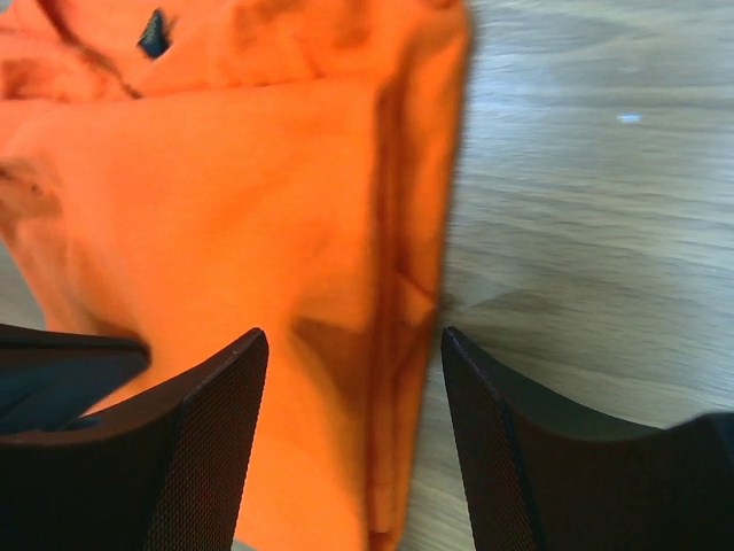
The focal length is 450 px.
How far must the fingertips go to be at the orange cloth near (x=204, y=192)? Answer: About 0.071 meters.
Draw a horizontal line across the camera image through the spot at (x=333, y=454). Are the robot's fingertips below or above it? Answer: Above.
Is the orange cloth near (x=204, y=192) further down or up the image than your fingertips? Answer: Up.
